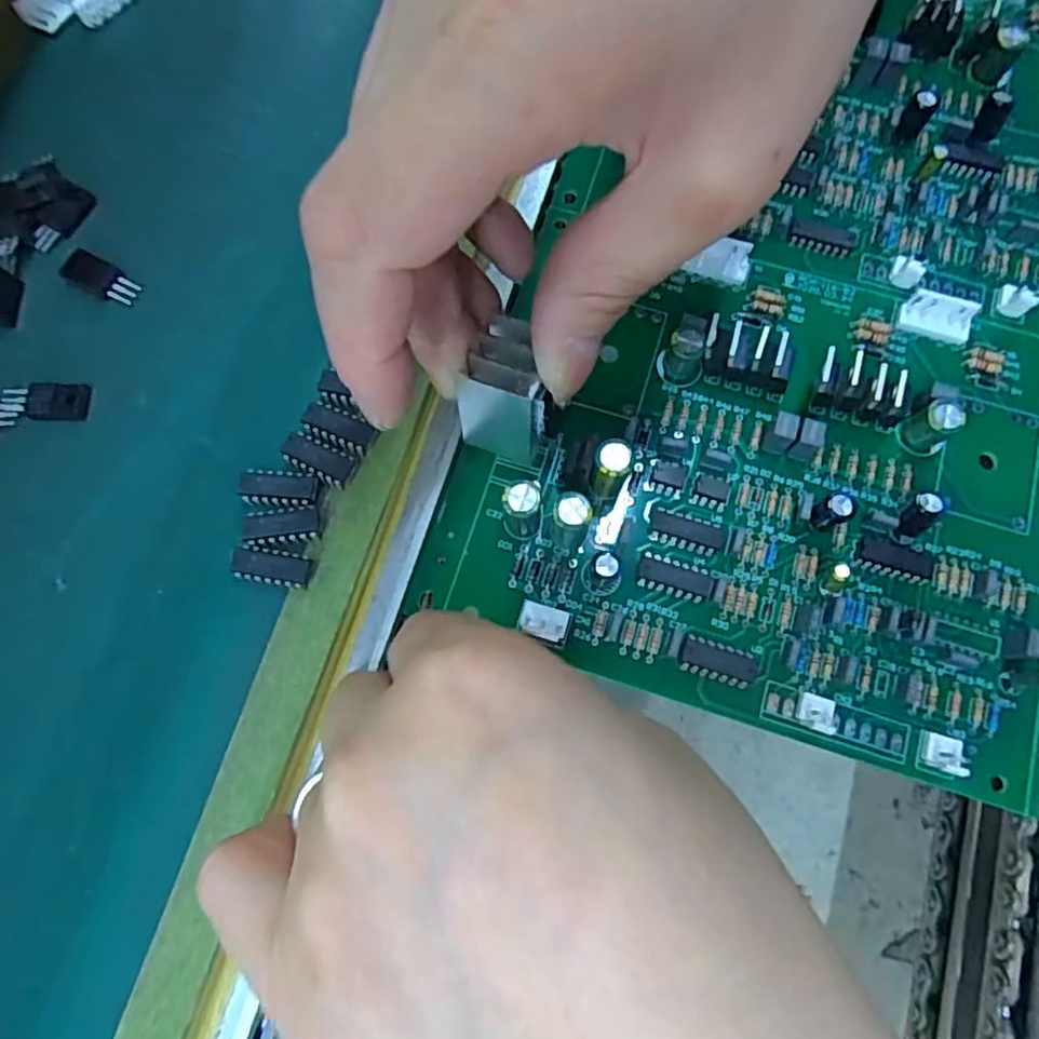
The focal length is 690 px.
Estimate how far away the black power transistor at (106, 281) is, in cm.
19.7
